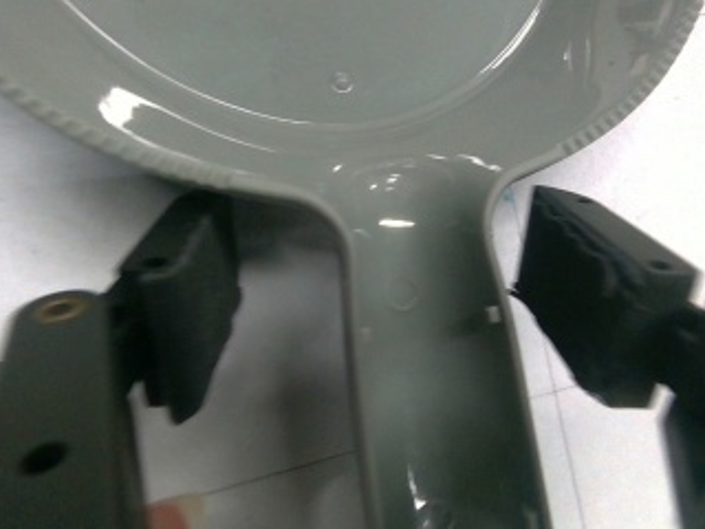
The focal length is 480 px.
Need depth of the dustpan handle seen at column 435, row 364 from the camera.
Around 8.6cm.

Order the point at column 446, row 25 and the point at column 441, row 391 by distance to the camera: which is closest?
The point at column 441, row 391, I think.

Tell me the distance between the camera and the point at column 261, row 472.
About 10.2cm.

I'm trying to tell which is farther from the camera, the point at column 697, row 250 or the point at column 109, row 258.
The more distant is the point at column 697, row 250.

Give the depth of the point at column 219, row 128 relative to the camera.
9.9cm, roughly.

Guess how far the point at column 331, row 371 is from the lens.
Depth: 10.7cm.

Estimate the distance that separates the dustpan handle seen at column 435, row 364 and the point at column 331, row 371.
About 2.9cm.

